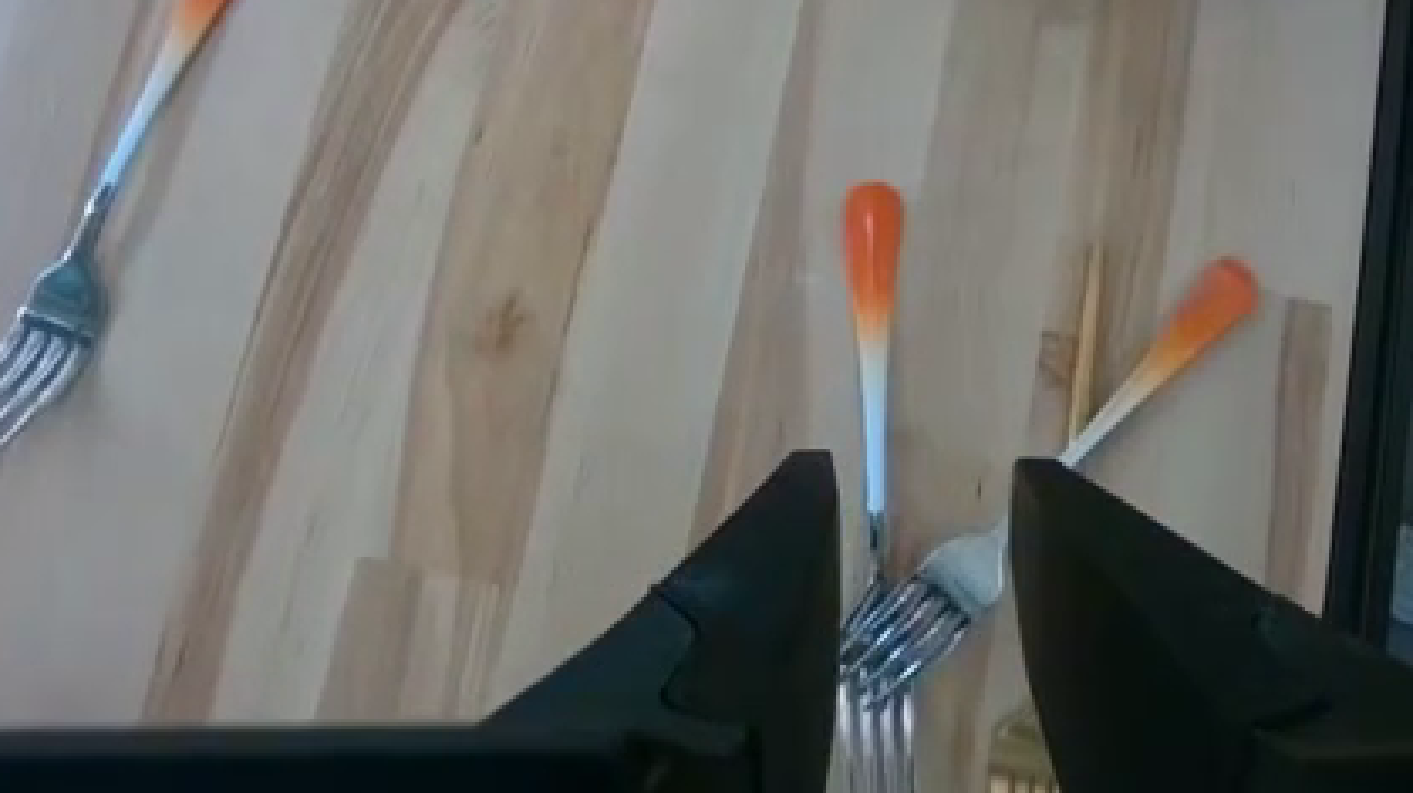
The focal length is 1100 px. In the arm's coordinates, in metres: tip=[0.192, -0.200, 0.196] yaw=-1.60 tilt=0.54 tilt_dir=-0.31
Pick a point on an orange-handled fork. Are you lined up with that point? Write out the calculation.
Orange-handled fork: at (45, 352)
Going straight down, the gripper lands at: (754, 498)
Gap right in the image: about -0.194 m
Gap up in the image: about 0.040 m
Image right, in the arm's axes = (cos(yaw), sin(yaw)) = (cos(-1.60), sin(-1.60)) = (-0.029, -1.000)
Image up, in the arm's axes = (-sin(yaw), cos(yaw)) = (1.000, -0.029)
Move = gap right * image right + gap up * image up = -0.194 * (-0.029, -1.000) + 0.040 * (1.000, -0.029) = (0.046, 0.193) m
Target = tip + move = (0.192, -0.200) + (0.046, 0.193) = (0.238, -0.007) m
Length of the move = sqrt(0.046^2 + 0.193^2) = 0.198 m
Lined up (within 0.02 m)? 0.198 >= 0.02, so no
